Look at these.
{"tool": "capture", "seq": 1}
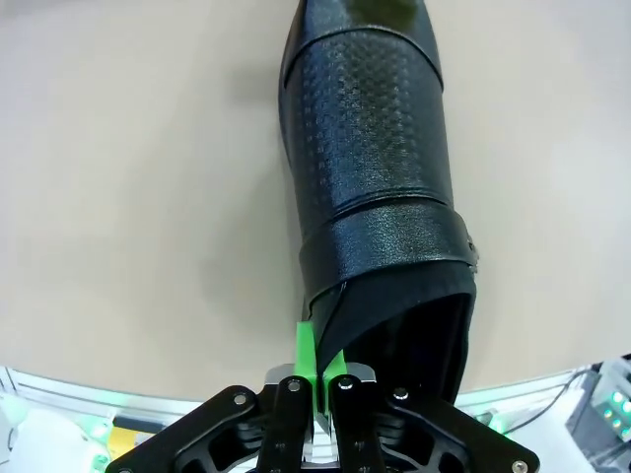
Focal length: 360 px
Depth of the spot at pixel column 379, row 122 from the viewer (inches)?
About 5in.
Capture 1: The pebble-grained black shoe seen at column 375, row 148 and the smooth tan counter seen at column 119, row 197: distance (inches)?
About 6in.
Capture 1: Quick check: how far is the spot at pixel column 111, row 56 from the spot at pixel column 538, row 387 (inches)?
About 28in.
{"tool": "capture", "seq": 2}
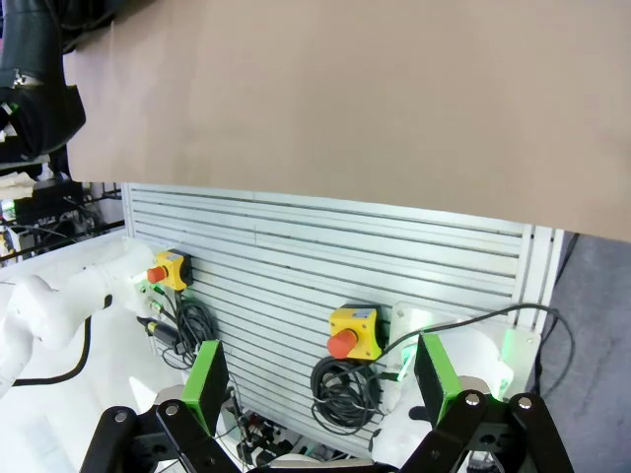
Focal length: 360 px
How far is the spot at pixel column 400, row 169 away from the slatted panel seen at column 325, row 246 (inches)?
About 11in.
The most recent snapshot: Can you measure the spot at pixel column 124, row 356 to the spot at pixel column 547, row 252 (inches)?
About 51in.
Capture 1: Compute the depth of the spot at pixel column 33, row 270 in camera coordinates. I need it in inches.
About 8in.
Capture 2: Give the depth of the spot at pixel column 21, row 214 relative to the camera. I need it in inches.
About 85in.
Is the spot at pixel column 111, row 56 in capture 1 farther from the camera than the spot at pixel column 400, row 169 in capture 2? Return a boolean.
False
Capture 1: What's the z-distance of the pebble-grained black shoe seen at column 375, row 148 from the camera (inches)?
About 5in.
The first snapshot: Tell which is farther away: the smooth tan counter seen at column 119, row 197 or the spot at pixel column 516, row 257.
The spot at pixel column 516, row 257.
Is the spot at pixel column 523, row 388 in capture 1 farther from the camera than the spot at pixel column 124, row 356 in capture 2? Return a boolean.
False
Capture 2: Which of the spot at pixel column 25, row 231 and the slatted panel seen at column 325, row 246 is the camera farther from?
The spot at pixel column 25, row 231.
